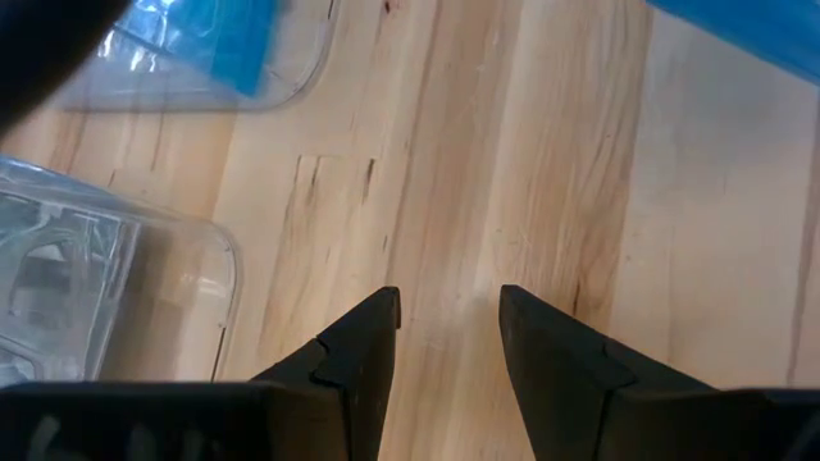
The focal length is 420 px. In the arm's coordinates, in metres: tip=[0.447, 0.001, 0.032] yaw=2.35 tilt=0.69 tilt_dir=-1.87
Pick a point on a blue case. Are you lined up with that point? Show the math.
Blue case: pixel (784, 42)
Spot straight below the gripper: (485, 314)
Error right in the image ~ 0.096 m
Error up in the image ~ 0.077 m
Image right, in the arm's axes = (cos(yaw), sin(yaw)) = (cos(2.35), sin(2.35)) = (-0.703, 0.711)
Image up, in the arm's axes = (-sin(yaw), cos(yaw)) = (-0.711, -0.703)
Move = error right * image right + error up * image up = 0.096 * (-0.703, 0.711) + 0.077 * (-0.711, -0.703) = (-0.122, 0.014) m
Target = tip + move = (0.447, 0.001) + (-0.122, 0.014) = (0.325, 0.015) m
Length of the move = sqrt((-0.122)**2 + 0.014**2) = 0.123 m
Lined up (within 0.02 m)? 0.123 >= 0.02, so no
